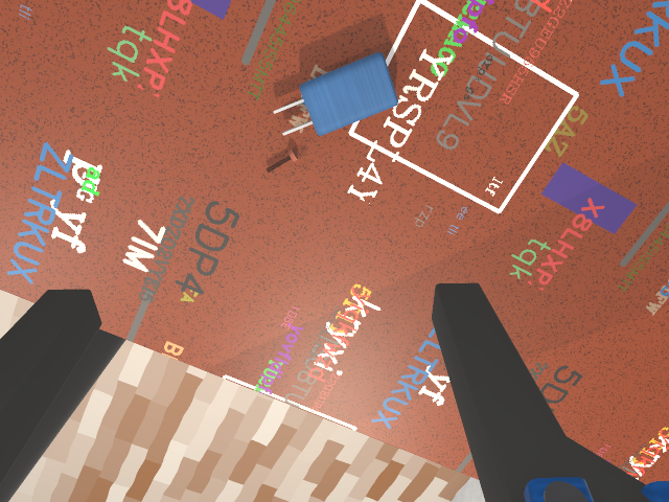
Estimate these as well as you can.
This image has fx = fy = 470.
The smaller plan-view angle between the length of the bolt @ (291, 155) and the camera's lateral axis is 30 degrees.
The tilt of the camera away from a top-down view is 22 degrees.
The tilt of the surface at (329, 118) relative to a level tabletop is 1 degree.
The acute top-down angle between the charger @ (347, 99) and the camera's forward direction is 72 degrees.
